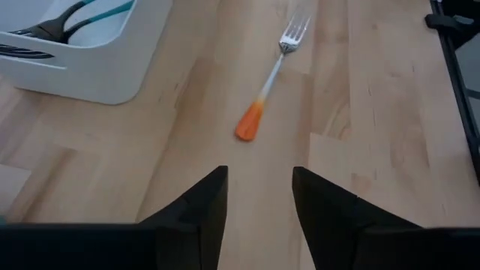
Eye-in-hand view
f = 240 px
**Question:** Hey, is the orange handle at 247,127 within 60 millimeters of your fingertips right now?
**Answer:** no

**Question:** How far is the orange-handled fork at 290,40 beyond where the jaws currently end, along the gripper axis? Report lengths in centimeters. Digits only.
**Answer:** 23.9

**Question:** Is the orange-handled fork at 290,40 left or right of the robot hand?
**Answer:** right

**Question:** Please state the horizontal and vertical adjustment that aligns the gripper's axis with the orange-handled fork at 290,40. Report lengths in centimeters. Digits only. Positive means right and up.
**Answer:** (5.2, 6.7)

